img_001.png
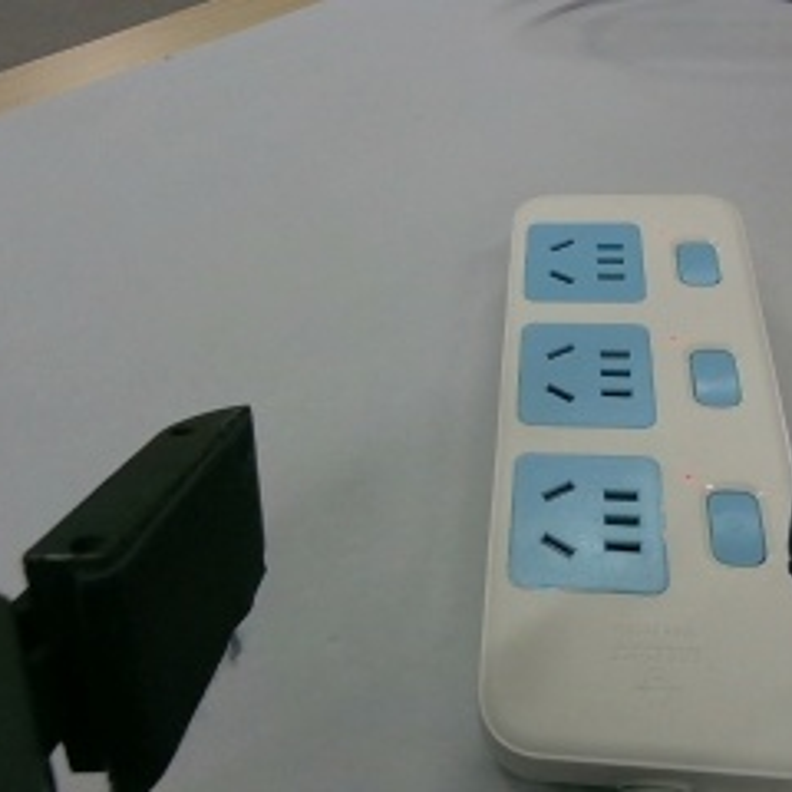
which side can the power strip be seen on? right
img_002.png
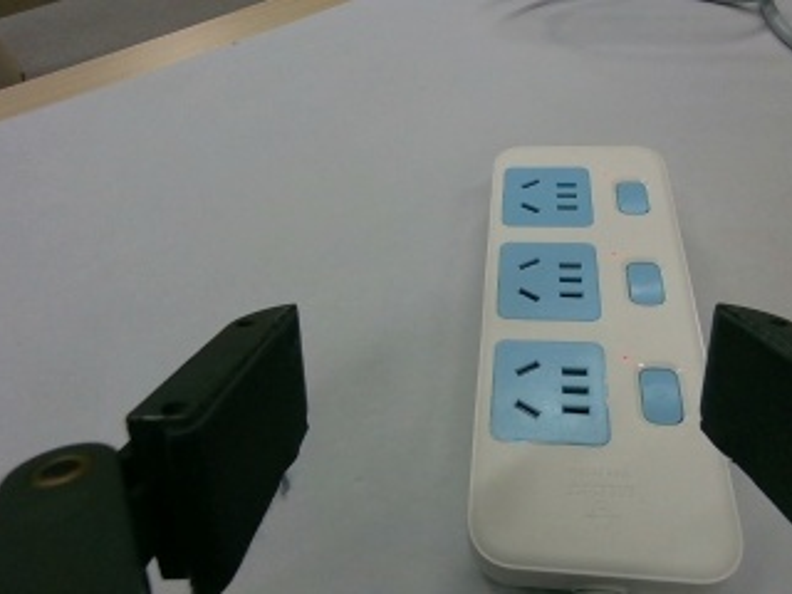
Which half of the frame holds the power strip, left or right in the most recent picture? right
